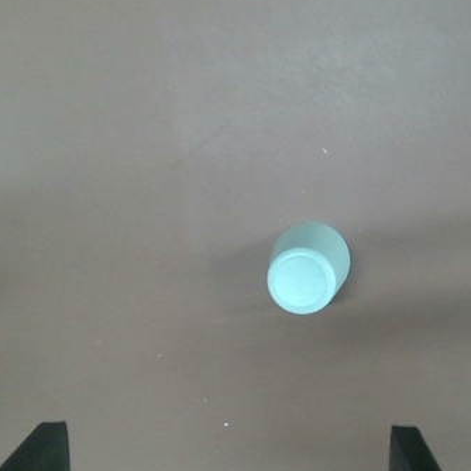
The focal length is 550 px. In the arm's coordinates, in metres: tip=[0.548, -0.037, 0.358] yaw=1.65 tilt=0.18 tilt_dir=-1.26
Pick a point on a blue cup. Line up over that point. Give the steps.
Blue cup: at (310, 258)
Spot straight below the gripper: (315, 260)
Offset right in the picture ≈ -0.003 m
Offset up in the picture ≈ 0.001 m
Picture right, in the arm's axes = (cos(yaw), sin(yaw)) = (cos(1.65), sin(1.65)) = (-0.079, 0.997)
Picture up, in the arm's axes = (-sin(yaw), cos(yaw)) = (-0.997, -0.079)
Move = offset right × picture right + offset up × picture up = -0.003 × (-0.079, 0.997) + 0.001 × (-0.997, -0.079) = (-0.001, -0.003) m
Target = tip + move = (0.548, -0.037) + (-0.001, -0.003) = (0.547, -0.040) m
Distance to move = √((-0.001)² + (-0.003)²) = 0.003 m
Lined up to begin with (within 0.02 m)? 0.003 < 0.02, so yes
